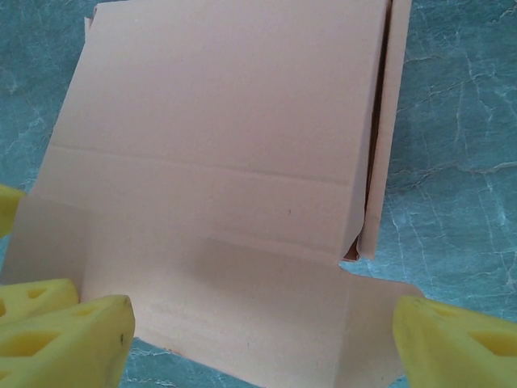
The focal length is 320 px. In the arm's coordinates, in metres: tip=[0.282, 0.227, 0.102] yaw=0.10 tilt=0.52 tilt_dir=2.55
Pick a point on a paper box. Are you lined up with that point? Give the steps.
Paper box: pixel (211, 182)
Where the gripper would land: (265, 307)
Gap right in the picture ≈ -0.027 m
Gap up in the picture ≈ 0.036 m
Picture right, in the arm's axes = (cos(yaw), sin(yaw)) = (cos(0.10), sin(0.10)) = (0.995, 0.100)
Picture up, in the arm's axes = (-sin(yaw), cos(yaw)) = (-0.100, 0.995)
Move = gap right × picture right + gap up × picture up = -0.027 × (0.995, 0.100) + 0.036 × (-0.100, 0.995) = (-0.030, 0.033) m
New position = tip + move = (0.282, 0.227) + (-0.030, 0.033) = (0.252, 0.260) m
Length of the move = √((-0.030)² + 0.033²) = 0.045 m
Lined up (within 0.02 m)? 0.045 ≥ 0.02, so no
